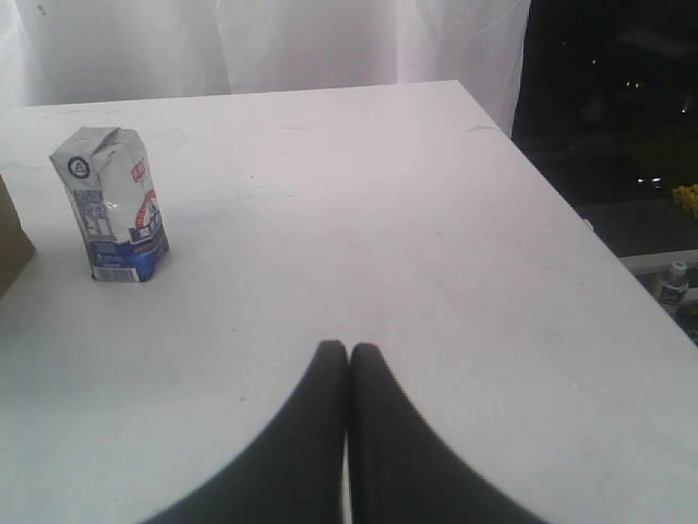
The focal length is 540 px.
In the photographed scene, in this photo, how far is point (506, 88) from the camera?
2.785ft

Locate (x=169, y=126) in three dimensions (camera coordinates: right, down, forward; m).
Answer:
(-0.211, -0.130, 0.638)

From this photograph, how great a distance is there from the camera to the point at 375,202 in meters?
0.475

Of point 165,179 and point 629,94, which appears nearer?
point 165,179

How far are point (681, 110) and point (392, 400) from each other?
9.154ft

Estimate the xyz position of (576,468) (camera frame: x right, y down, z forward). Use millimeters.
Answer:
(111, 113, 264)

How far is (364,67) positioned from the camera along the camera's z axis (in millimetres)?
793

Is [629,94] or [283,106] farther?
[629,94]

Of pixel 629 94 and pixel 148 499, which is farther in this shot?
pixel 629 94

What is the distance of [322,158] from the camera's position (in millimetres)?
549

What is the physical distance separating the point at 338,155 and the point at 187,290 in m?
0.232

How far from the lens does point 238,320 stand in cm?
36.2

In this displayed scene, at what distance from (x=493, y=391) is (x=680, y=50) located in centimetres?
242.4

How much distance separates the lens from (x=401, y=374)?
31.7 centimetres

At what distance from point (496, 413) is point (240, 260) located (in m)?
0.219

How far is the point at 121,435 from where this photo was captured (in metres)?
0.294

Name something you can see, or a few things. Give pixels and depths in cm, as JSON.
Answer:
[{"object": "small blue-white carton", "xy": [110, 206], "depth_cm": 36.3}]

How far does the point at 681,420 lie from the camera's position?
0.928 ft
